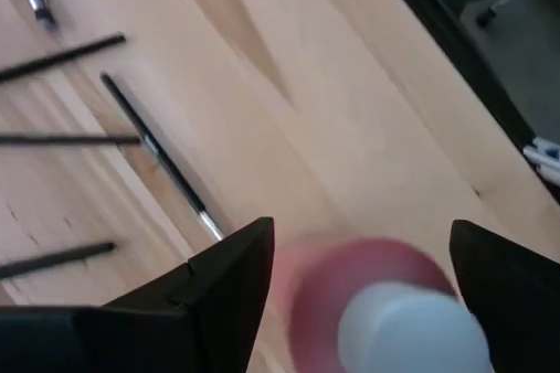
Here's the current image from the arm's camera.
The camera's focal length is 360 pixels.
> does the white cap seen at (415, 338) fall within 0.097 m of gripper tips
yes
